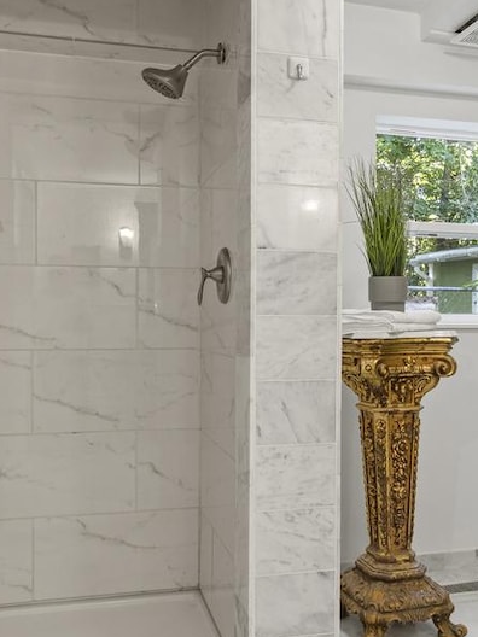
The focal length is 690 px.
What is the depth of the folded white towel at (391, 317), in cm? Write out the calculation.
Opposite edges: (341, 317), (441, 319)
Actual span ≈ 32.6 cm
Span in pixels = √((441 − 341)² + (319 − 317)²) = 100 px
Depth = focal length × actual span / span in pixels = 690 × 32.6 / 100 = 224.9 cm
